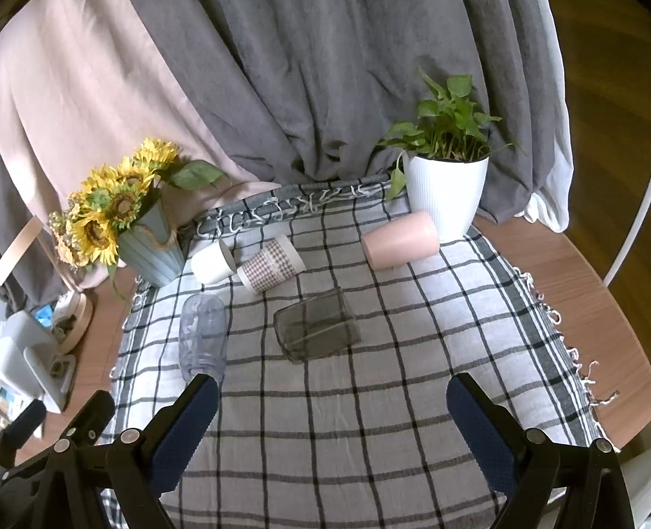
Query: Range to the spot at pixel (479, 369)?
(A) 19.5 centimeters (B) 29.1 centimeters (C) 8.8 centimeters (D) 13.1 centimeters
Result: (B)
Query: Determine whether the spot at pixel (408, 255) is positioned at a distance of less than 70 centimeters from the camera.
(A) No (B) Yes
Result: (B)
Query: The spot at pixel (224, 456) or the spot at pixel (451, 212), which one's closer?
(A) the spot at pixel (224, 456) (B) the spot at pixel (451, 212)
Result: (A)
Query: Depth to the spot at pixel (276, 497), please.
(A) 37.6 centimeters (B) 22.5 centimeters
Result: (B)
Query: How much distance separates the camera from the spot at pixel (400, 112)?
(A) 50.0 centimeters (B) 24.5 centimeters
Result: (A)
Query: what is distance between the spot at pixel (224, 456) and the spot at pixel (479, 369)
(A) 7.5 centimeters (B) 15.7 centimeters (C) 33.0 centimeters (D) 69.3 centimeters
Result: (C)
